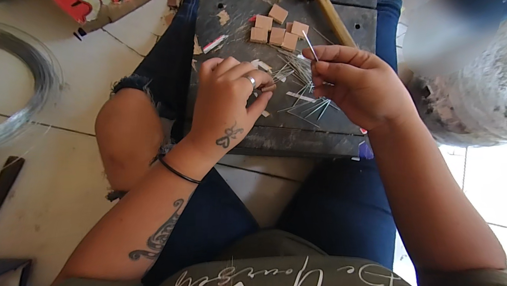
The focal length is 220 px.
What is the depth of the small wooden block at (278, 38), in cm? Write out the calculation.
Opposite edges: (278, 27), (274, 45)
Real size ≈ 2.7 cm
Size in pixels = √((278 − 274)² + (45 − 27)²) = 18 px
Distance = focal length × real size / size in pixels = 220 × 2.7 / 18 = 33.0 cm
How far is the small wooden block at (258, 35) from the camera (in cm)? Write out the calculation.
Opposite edges: (250, 35), (267, 35)
Real size ≈ 2.6 cm
Size in pixels = 267 − 250 = 17 px
Distance = focal length × real size / size in pixels = 220 × 2.6 / 17 = 33.6 cm
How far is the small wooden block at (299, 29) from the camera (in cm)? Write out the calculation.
Opposite edges: (291, 26), (308, 32)
Real size ≈ 2.6 cm
Size in pixels = √((308 − 291)² + (32 − 26)²) = 18 px
Distance = focal length × real size / size in pixels = 220 × 2.6 / 18 = 31.8 cm
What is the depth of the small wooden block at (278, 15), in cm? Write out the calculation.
Opposite edges: (270, 9), (285, 18)
Real size ≈ 2.7 cm
Size in pixels = √((285 − 270)² + (18 − 9)²) = 17 px
Distance = focal length × real size / size in pixels = 220 × 2.7 / 17 = 34.9 cm
